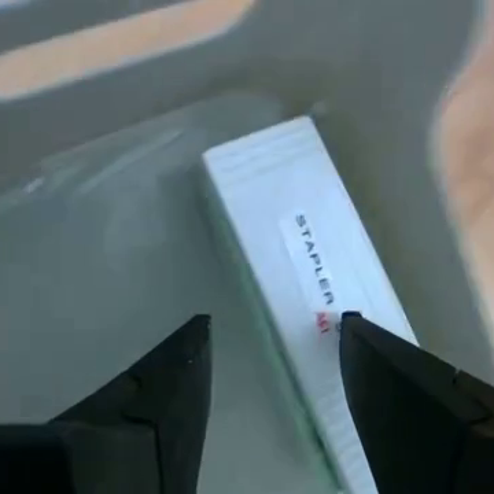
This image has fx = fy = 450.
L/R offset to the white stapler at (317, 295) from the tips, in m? 0.011 m right
